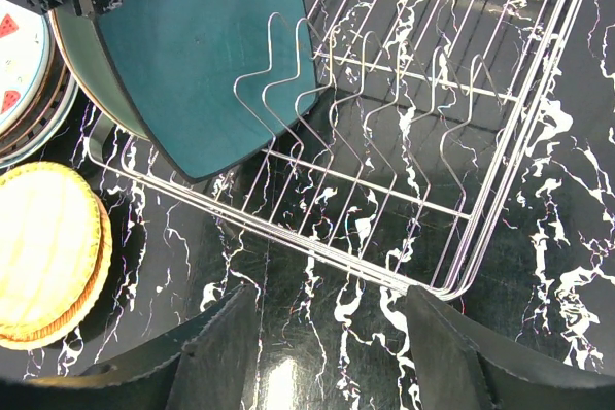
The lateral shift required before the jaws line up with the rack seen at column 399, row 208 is 6.0 centimeters right.
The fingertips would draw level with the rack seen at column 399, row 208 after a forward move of 17.2 centimeters.
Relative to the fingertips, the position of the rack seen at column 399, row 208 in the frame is higher.
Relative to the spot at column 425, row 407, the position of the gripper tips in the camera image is higher.
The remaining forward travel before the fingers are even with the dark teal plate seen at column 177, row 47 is 21.7 centimeters.
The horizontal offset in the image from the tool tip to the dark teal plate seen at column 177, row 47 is 11.2 centimeters left.
